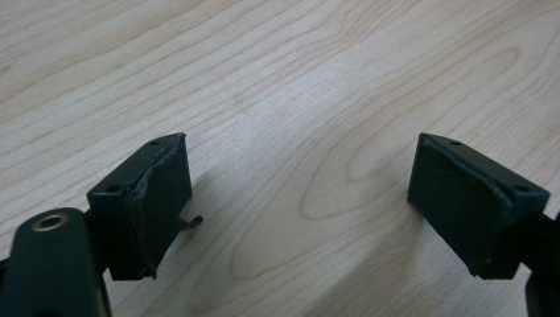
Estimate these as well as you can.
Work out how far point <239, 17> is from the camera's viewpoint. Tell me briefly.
Depth: 137 millimeters.

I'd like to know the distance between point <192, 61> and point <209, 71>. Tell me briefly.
About 10 millimeters, straight-line.

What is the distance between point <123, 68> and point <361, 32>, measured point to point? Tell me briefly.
roughly 108 millimeters

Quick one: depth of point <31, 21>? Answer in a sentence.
Point <31, 21> sits about 135 millimeters away.

